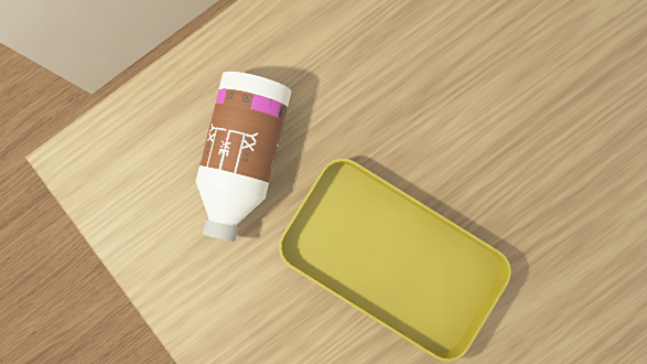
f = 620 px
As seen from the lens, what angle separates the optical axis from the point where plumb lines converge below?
About 4°.

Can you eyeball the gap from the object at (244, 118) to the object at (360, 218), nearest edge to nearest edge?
About 3 cm.

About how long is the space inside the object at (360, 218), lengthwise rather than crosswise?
About 19 cm.

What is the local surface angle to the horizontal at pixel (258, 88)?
About 10°.

